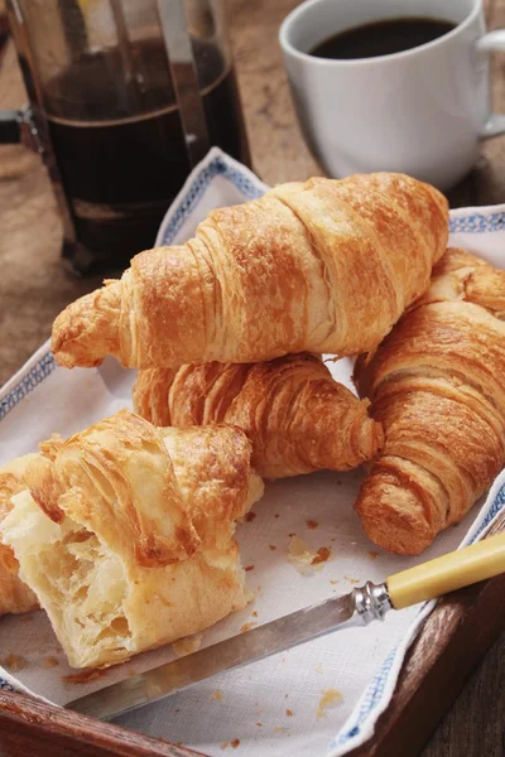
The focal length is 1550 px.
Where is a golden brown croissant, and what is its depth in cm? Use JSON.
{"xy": [268, 279], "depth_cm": 52.5}
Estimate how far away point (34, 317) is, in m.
0.690
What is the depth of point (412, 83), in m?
0.637
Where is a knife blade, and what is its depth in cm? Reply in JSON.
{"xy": [237, 652], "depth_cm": 48.2}
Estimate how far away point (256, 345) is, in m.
0.531
